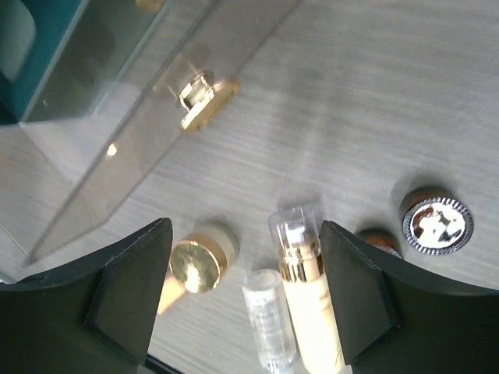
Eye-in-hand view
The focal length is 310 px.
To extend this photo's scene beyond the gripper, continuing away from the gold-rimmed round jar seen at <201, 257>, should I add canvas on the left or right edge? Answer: right
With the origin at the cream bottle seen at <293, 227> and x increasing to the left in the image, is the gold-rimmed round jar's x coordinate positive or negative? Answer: positive
